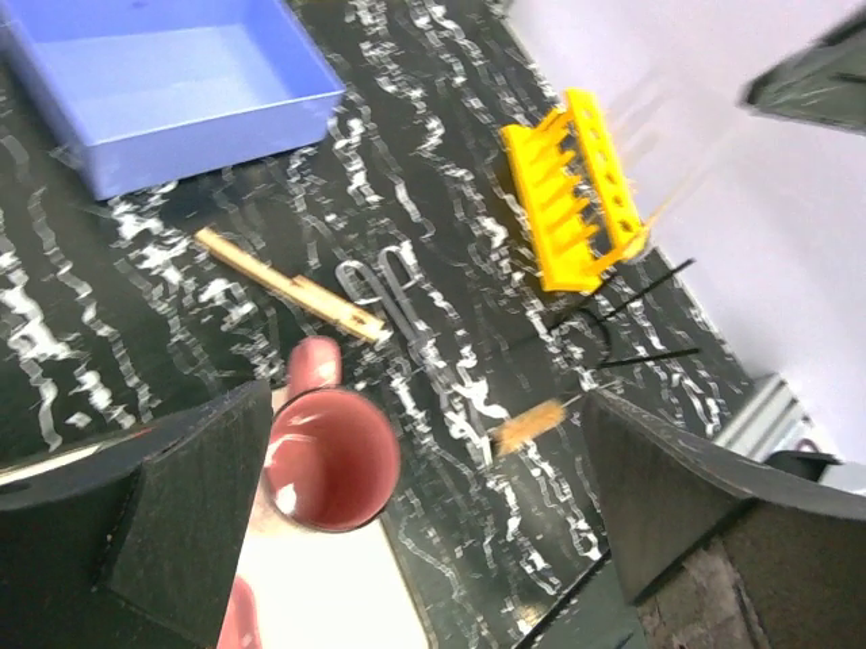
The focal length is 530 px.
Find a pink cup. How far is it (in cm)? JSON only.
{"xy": [332, 460], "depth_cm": 41.0}
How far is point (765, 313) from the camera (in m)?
0.744
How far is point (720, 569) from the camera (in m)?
0.079
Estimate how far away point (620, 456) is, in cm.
11.9
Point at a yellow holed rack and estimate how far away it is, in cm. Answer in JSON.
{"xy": [570, 267], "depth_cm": 63.0}
